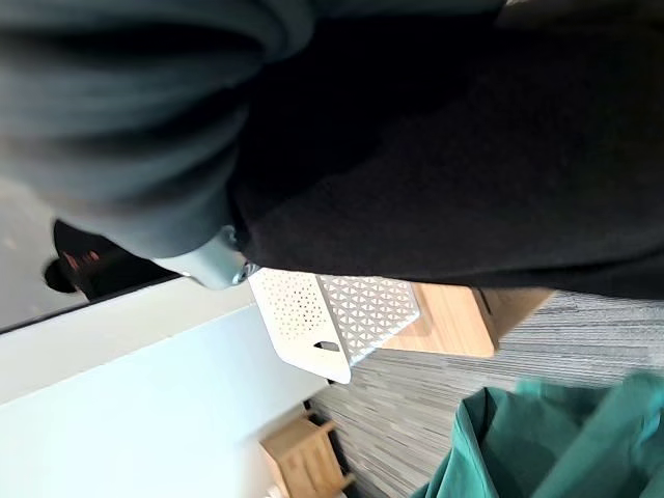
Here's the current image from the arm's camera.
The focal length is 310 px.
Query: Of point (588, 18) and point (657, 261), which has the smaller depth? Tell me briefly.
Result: Point (588, 18) is closer.
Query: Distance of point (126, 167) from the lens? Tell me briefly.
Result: Around 7.3 centimeters.
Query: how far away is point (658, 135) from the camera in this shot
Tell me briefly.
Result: The camera is 9.1 centimeters from point (658, 135).
